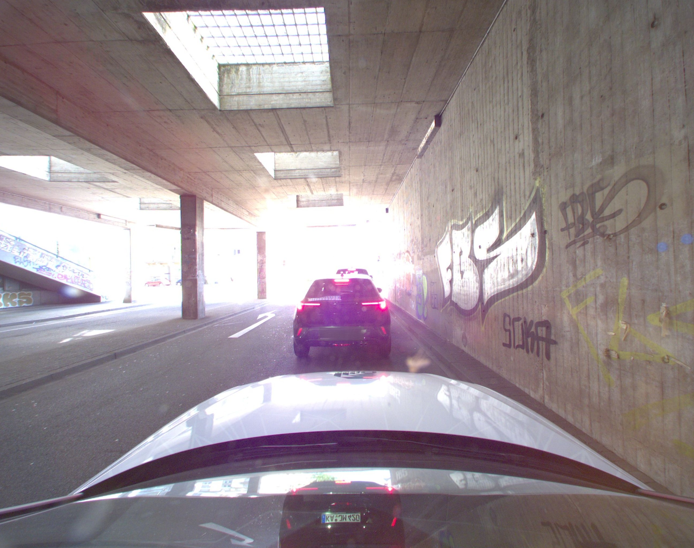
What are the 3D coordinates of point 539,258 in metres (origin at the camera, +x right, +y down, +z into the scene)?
(2.02, -0.15, 2.81)

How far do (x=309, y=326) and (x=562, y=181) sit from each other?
376 centimetres

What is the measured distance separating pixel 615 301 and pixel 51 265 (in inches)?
802

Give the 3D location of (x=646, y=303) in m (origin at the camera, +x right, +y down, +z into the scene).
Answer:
(2.04, 0.21, 1.80)

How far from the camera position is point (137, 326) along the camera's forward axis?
8026mm

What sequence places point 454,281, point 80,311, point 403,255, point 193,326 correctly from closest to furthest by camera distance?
point 454,281 → point 193,326 → point 403,255 → point 80,311

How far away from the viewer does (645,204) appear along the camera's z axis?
1.82 meters

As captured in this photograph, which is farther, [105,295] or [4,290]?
[105,295]

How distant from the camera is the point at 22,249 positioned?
11.9 meters

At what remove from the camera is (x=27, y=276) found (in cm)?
1263

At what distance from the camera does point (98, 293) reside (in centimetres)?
1540

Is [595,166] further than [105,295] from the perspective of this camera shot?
No

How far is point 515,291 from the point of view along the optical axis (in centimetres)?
323

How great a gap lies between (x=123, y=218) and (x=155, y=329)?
11664mm

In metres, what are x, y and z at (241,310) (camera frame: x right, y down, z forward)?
(-4.54, 1.54, 10.65)

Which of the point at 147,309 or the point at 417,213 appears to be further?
the point at 147,309

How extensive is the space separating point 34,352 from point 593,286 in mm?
9255

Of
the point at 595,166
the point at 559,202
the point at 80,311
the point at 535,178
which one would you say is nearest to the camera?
the point at 595,166

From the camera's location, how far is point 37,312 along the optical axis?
11.6 metres

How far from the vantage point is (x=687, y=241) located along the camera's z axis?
5.24ft

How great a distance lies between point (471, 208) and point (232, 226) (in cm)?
1606

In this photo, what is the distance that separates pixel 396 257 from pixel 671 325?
9.98m

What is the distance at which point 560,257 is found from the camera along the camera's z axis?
2.54 m
